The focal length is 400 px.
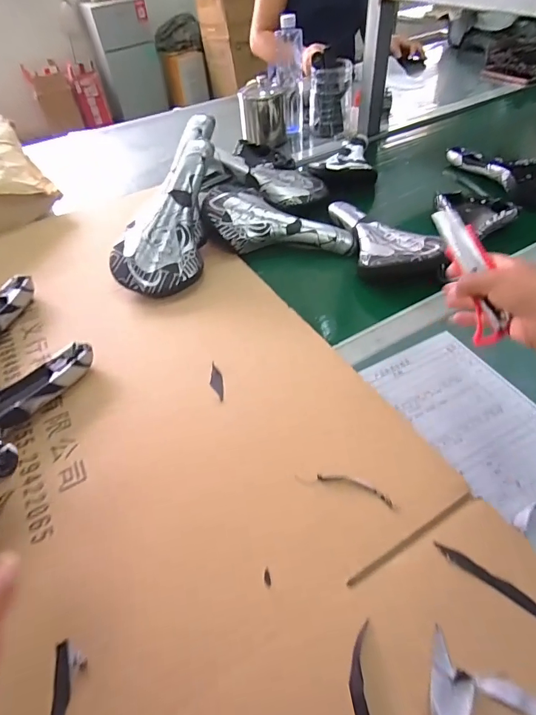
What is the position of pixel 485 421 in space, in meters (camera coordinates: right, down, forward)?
(0.240, 0.070, 0.442)

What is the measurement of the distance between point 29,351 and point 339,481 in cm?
43.9

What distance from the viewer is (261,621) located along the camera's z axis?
31.7 centimetres

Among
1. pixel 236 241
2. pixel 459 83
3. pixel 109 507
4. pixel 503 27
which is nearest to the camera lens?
pixel 109 507

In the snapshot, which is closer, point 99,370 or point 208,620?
point 208,620

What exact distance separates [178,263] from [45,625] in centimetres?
44.9

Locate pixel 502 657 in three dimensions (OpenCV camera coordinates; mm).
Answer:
(171, 219, 293)

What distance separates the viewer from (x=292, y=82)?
936 mm

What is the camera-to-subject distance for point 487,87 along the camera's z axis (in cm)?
138.3

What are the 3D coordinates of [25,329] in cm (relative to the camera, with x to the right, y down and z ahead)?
(-34.7, -4.0, 57.3)

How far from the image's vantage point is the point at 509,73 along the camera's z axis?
1255mm

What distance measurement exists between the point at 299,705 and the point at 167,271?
0.512m

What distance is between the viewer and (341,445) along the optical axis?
0.407 metres

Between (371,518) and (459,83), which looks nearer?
(371,518)

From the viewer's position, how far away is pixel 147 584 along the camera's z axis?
33.9cm

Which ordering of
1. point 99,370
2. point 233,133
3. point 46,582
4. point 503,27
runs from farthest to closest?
point 503,27, point 233,133, point 99,370, point 46,582

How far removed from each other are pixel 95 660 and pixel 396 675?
0.225m

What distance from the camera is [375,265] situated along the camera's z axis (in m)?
0.585

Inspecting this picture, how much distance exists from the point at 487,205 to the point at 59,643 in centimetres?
85.8

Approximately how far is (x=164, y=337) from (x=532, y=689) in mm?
486

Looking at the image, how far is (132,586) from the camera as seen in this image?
338mm

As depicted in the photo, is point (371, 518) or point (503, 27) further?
point (503, 27)

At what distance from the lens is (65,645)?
0.314 meters
